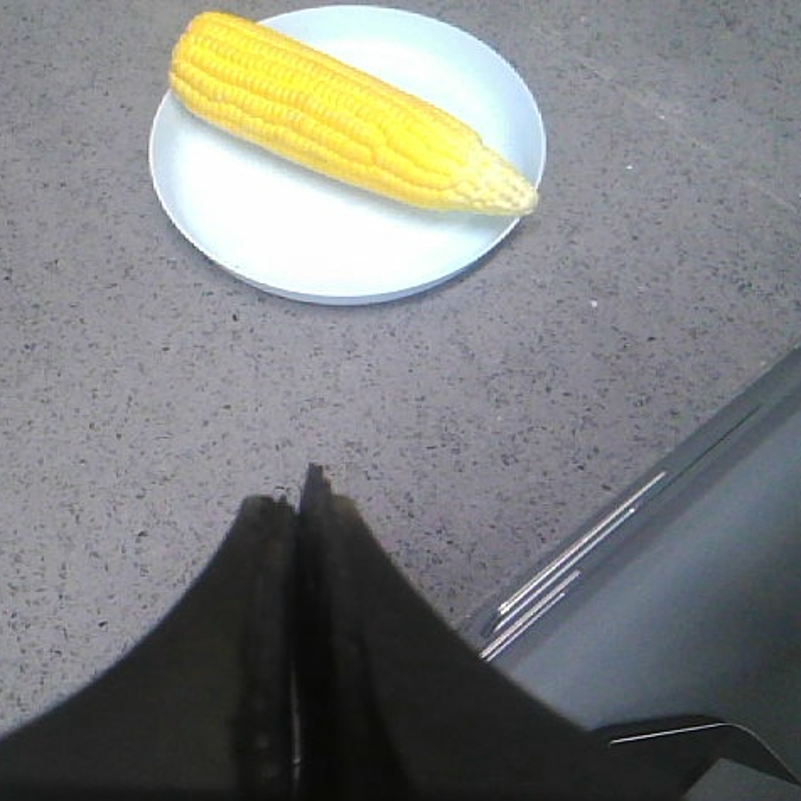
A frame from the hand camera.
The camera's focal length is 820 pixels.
Prompt: To push the corn out of the shot without it ever being centred, should the camera turn left or right?
Response: Right.

Prompt: Could the gripper sweep through the whole right half of the photo and hit the corn?
Response: No.

